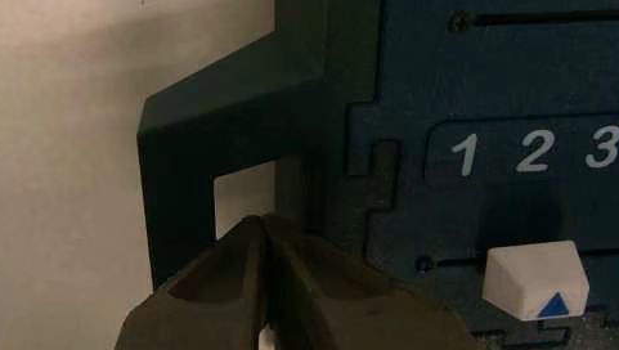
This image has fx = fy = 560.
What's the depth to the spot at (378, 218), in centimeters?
~11.9 centimeters
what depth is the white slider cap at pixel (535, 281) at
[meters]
~0.118 meters
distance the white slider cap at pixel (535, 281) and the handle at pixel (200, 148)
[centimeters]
~7.1 centimeters
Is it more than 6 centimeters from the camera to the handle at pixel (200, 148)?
yes
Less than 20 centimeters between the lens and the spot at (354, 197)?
yes
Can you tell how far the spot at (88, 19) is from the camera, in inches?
~5.7 inches
